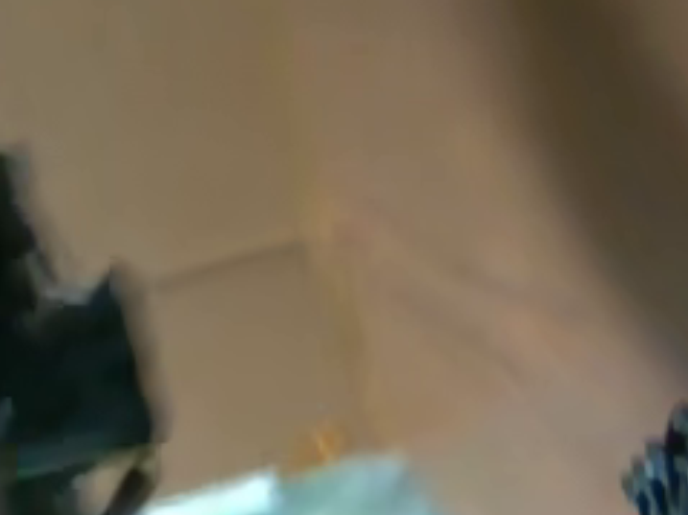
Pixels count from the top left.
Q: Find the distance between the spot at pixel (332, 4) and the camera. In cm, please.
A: 57.5cm
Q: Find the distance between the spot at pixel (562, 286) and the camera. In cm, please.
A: 40.4cm
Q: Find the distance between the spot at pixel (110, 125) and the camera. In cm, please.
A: 74.3cm
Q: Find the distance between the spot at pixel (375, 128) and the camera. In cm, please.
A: 57.4cm
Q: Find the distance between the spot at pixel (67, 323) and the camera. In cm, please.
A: 26.7cm
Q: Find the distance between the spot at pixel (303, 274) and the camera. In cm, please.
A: 82.8cm
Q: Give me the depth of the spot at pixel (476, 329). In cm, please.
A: 52.4cm
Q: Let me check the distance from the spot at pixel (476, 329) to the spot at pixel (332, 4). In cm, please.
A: 21.3cm
